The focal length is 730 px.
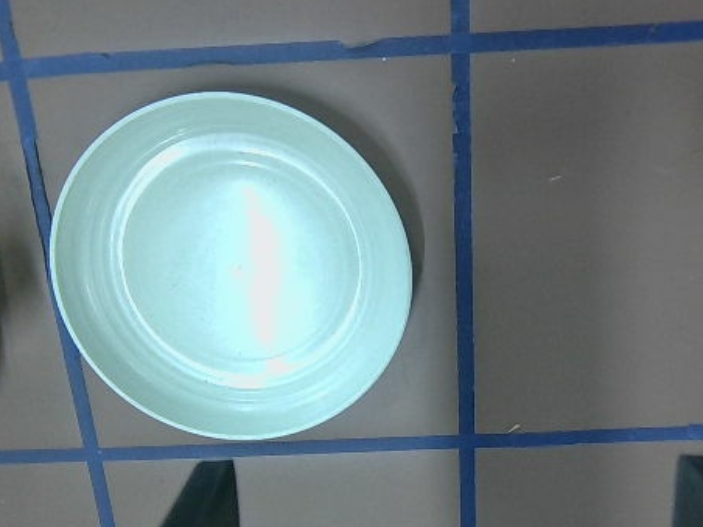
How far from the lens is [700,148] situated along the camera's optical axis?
388mm

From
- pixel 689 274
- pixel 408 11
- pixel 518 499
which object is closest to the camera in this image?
pixel 408 11

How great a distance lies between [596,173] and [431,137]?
0.093 m

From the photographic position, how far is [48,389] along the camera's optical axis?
0.462 m

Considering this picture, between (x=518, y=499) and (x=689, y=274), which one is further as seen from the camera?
(x=518, y=499)

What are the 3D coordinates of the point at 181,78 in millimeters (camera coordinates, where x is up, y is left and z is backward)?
(99, 91, -402)

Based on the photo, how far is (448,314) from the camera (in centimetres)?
42.7

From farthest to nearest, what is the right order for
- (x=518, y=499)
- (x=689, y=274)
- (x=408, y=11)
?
1. (x=518, y=499)
2. (x=689, y=274)
3. (x=408, y=11)

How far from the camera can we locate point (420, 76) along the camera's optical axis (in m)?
0.391

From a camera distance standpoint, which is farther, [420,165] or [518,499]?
[518,499]

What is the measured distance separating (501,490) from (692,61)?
0.915 feet

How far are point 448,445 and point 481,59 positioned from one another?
0.232 m

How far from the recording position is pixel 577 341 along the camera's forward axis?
1.396 feet

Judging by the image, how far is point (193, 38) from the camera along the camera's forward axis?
1.298 feet

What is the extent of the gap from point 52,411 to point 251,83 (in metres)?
0.242

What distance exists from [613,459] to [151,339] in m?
0.294

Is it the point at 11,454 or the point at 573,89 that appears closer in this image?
the point at 573,89

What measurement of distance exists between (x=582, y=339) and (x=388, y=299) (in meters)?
0.121

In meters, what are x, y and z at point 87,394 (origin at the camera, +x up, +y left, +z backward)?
(-0.081, 0.163, -0.461)

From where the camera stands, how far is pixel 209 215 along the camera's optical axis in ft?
1.365

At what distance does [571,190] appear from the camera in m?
0.401

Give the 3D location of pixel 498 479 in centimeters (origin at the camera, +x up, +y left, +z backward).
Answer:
(-13.9, -9.4, -45.6)

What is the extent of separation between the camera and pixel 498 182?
0.403 m
